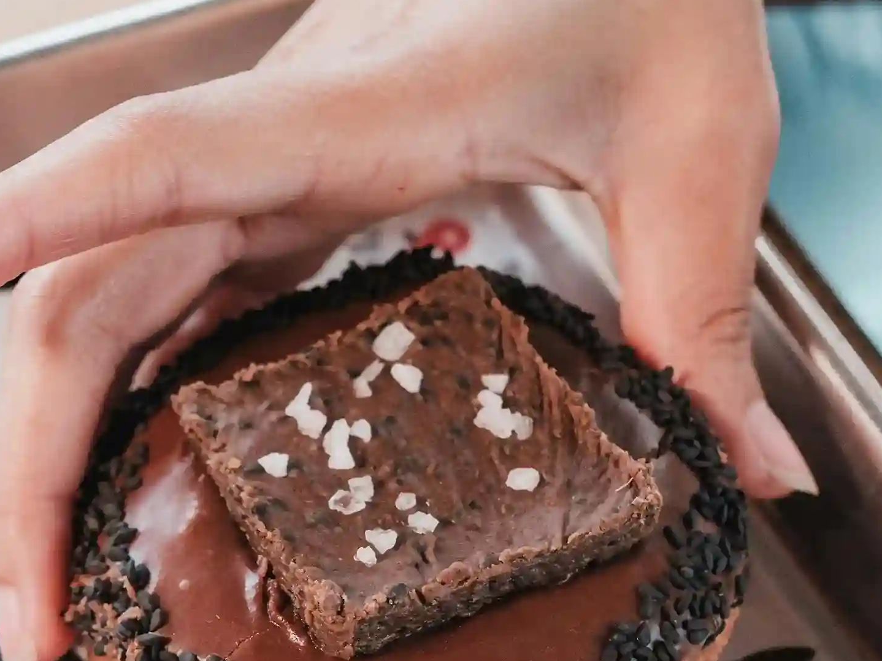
Estimate how far from the lens the dessert sandwich seen at (x=405, y=568) is.
(A) 19.7 cm
(B) 45.9 cm
(C) 30.1 cm
C
how far is the dessert sandwich seen at (x=405, y=568) from the brownie square seen at (x=417, y=468) in real life
(A) 2.9 cm
(B) 1.8 cm
B
Which is nearer to us in this shot, the spot at (x=808, y=535) or the spot at (x=325, y=571)?
(A) the spot at (x=808, y=535)
(B) the spot at (x=325, y=571)
B
camera to the spot at (x=545, y=592) distance pls
(A) 31.0 cm
(B) 20.8 cm
A
